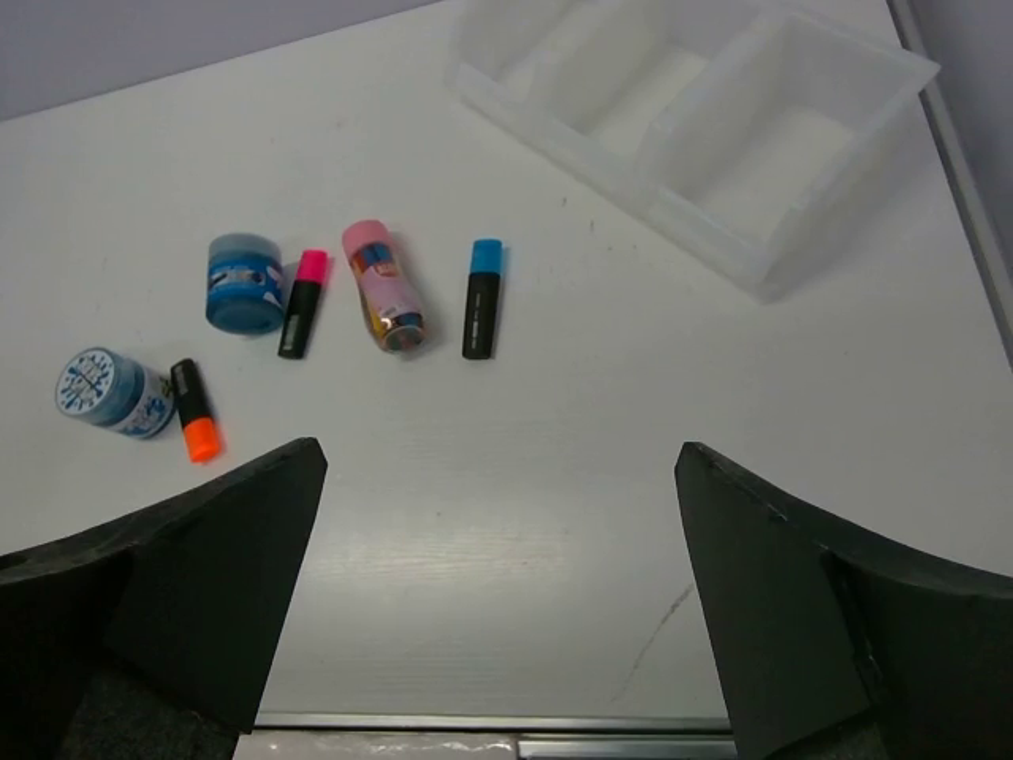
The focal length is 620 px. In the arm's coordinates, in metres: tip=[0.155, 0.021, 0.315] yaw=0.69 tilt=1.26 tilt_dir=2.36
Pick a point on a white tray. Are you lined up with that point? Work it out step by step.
White tray: pixel (730, 119)
Spot straight below the gripper: (637, 564)
Offset right in the picture: about 0.096 m
Offset up in the picture: about 0.325 m
Picture right, in the arm's axes = (cos(yaw), sin(yaw)) = (cos(0.69), sin(0.69)) = (0.771, 0.637)
Picture up, in the arm's axes = (-sin(yaw), cos(yaw)) = (-0.637, 0.771)
Move = offset right * picture right + offset up * picture up = 0.096 * (0.771, 0.637) + 0.325 * (-0.637, 0.771) = (-0.133, 0.312) m
New position = tip + move = (0.155, 0.021) + (-0.133, 0.312) = (0.022, 0.333) m
Distance to move = sqrt((-0.133)^2 + 0.312^2) = 0.339 m
Lined up (within 0.02 m)? 0.339 >= 0.02, so no
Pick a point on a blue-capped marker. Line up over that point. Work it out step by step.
Blue-capped marker: pixel (486, 252)
Spot straight below the gripper: (637, 564)
Offset right in the picture: about -0.109 m
Offset up in the picture: about 0.252 m
Picture right, in the arm's axes = (cos(yaw), sin(yaw)) = (cos(0.69), sin(0.69)) = (0.771, 0.637)
Picture up, in the arm's axes = (-sin(yaw), cos(yaw)) = (-0.637, 0.771)
Move = offset right * picture right + offset up * picture up = -0.109 * (0.771, 0.637) + 0.252 * (-0.637, 0.771) = (-0.245, 0.125) m
New position = tip + move = (0.155, 0.021) + (-0.245, 0.125) = (-0.090, 0.146) m
Distance to move = sqrt((-0.245)^2 + 0.125^2) = 0.275 m
Already lined up (within 0.02 m)? 0.275 >= 0.02, so no
